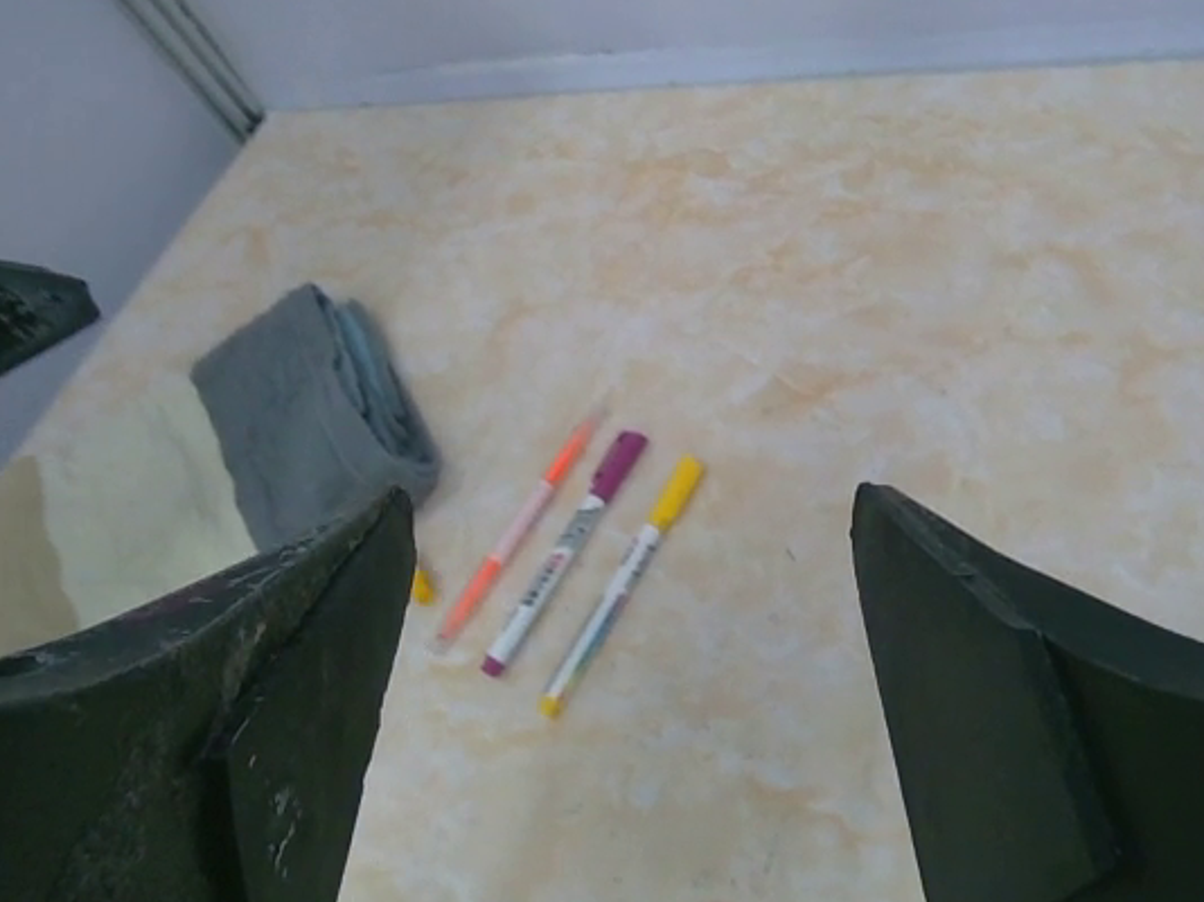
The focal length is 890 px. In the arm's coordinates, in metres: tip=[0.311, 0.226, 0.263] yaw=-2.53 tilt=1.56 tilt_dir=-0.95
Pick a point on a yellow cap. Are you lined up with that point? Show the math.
Yellow cap: at (686, 479)
Spot straight below the gripper: (843, 847)
Offset right in the image ≈ -0.053 m
Offset up in the image ≈ 0.167 m
Image right, in the arm's axes = (cos(yaw), sin(yaw)) = (cos(-2.53), sin(-2.53)) = (-0.819, -0.574)
Image up, in the arm's axes = (-sin(yaw), cos(yaw)) = (0.574, -0.819)
Move = offset right · image right + offset up · image up = -0.053 · (-0.819, -0.574) + 0.167 · (0.574, -0.819) = (0.139, -0.106) m
Goal = tip + move = (0.311, 0.226) + (0.139, -0.106) = (0.450, 0.120) m
Length of the move = √(0.139² + (-0.106)²) = 0.175 m
Lined up (within 0.02 m)? 0.175 ≥ 0.02, so no
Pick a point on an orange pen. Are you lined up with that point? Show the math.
Orange pen: at (481, 582)
Spot straight below the gripper: (843, 847)
Offset right in the image ≈ -0.162 m
Offset up in the image ≈ 0.131 m
Image right, in the arm's axes = (cos(yaw), sin(yaw)) = (cos(-2.53), sin(-2.53)) = (-0.819, -0.574)
Image up, in the arm's axes = (-sin(yaw), cos(yaw)) = (0.574, -0.819)
Move = offset right · image right + offset up · image up = -0.162 · (-0.819, -0.574) + 0.131 · (0.574, -0.819) = (0.208, -0.014) m
Goal = tip + move = (0.311, 0.226) + (0.208, -0.014) = (0.519, 0.212) m
Length of the move = √(0.208² + (-0.014)²) = 0.208 m
Lined up (within 0.02 m)? 0.208 ≥ 0.02, so no
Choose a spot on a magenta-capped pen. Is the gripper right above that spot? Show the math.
Magenta-capped pen: at (616, 467)
Spot straight below the gripper: (843, 847)
Offset right in the image ≈ -0.089 m
Offset up in the image ≈ 0.181 m
Image right, in the arm's axes = (cos(yaw), sin(yaw)) = (cos(-2.53), sin(-2.53)) = (-0.819, -0.574)
Image up, in the arm's axes = (-sin(yaw), cos(yaw)) = (0.574, -0.819)
Move = offset right · image right + offset up · image up = -0.089 · (-0.819, -0.574) + 0.181 · (0.574, -0.819) = (0.177, -0.097) m
Goal = tip + move = (0.311, 0.226) + (0.177, -0.097) = (0.488, 0.129) m
Length of the move = √(0.177² + (-0.097)²) = 0.202 m
Lined up (within 0.02 m)? 0.202 ≥ 0.02, so no
